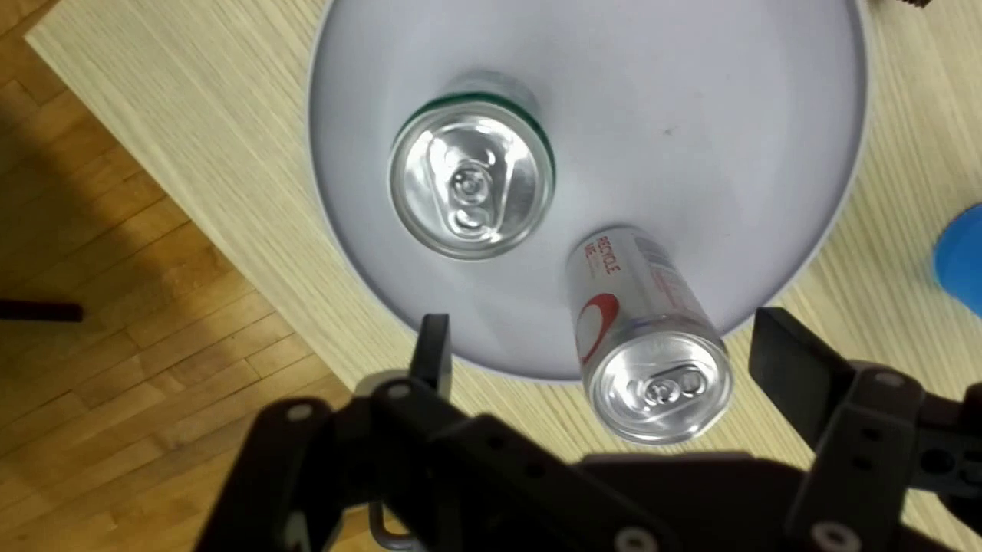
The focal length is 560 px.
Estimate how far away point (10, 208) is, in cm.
107.0
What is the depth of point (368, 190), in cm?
28.6
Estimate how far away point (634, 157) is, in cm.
28.2
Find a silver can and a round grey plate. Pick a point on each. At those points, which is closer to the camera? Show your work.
Silver can: pixel (649, 343), depth ≈ 20.6 cm
Round grey plate: pixel (700, 93), depth ≈ 27.0 cm
Compare the depths: 20.6 < 27.0
Closer: silver can
